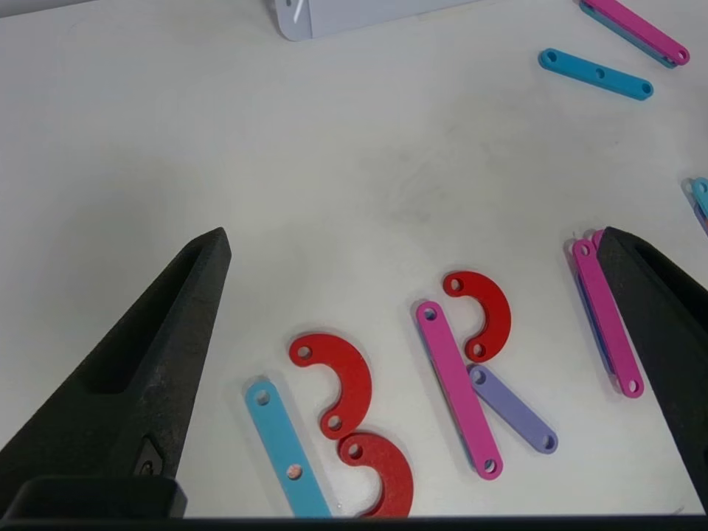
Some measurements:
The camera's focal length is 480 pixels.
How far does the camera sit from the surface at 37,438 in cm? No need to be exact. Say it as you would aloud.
seven centimetres
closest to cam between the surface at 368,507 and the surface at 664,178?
the surface at 368,507
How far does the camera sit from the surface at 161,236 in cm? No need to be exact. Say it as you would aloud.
thirty-two centimetres
